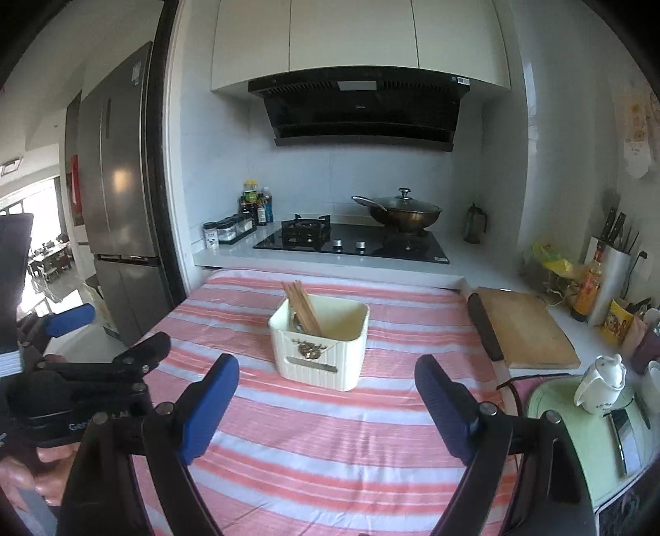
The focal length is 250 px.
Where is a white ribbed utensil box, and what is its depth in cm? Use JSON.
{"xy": [328, 361], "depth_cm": 41.1}
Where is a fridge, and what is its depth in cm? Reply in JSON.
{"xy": [118, 211], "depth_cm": 89.3}
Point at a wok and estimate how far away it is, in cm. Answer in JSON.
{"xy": [404, 212], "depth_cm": 88.3}
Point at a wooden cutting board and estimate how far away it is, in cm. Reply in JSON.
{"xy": [530, 337], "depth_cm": 41.8}
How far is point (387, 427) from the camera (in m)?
0.366
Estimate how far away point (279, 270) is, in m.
0.872
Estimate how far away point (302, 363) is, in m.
0.434
